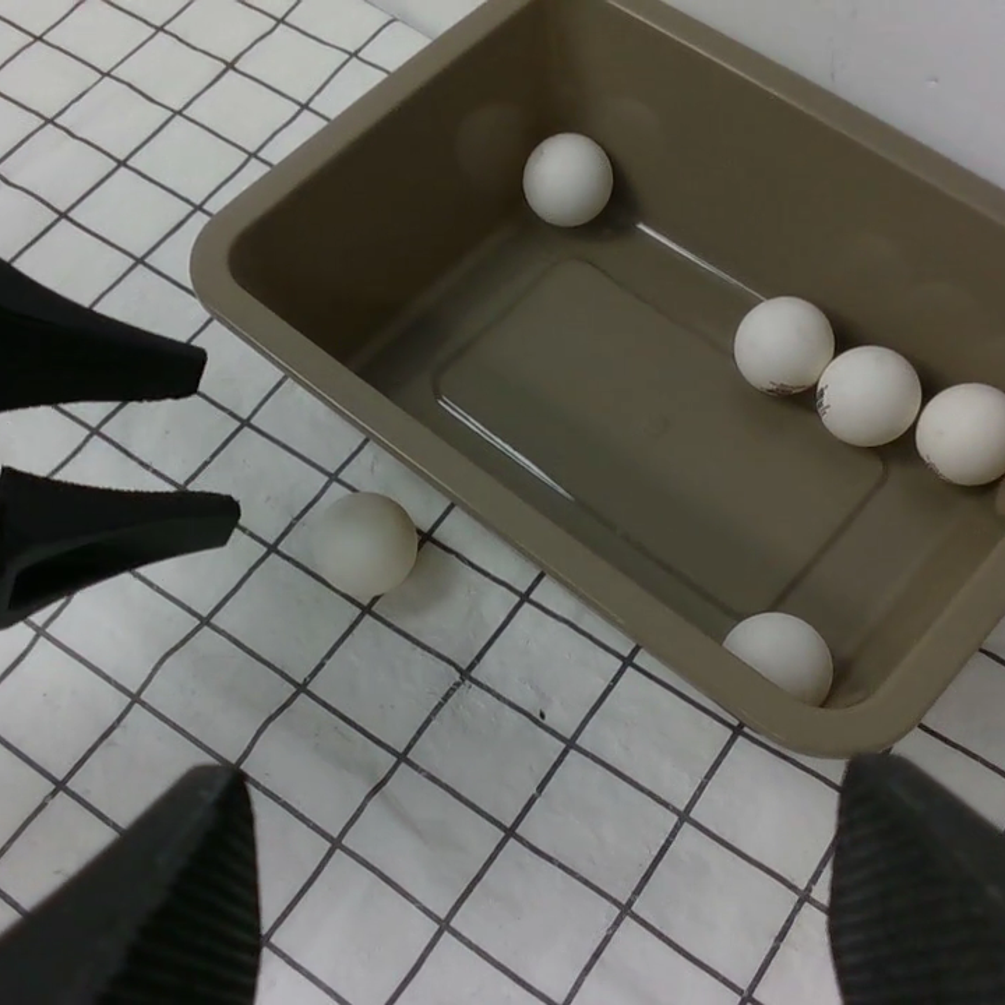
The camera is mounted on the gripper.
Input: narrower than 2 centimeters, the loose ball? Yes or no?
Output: No.
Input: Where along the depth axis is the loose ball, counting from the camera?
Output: It's 47.4 centimeters away.
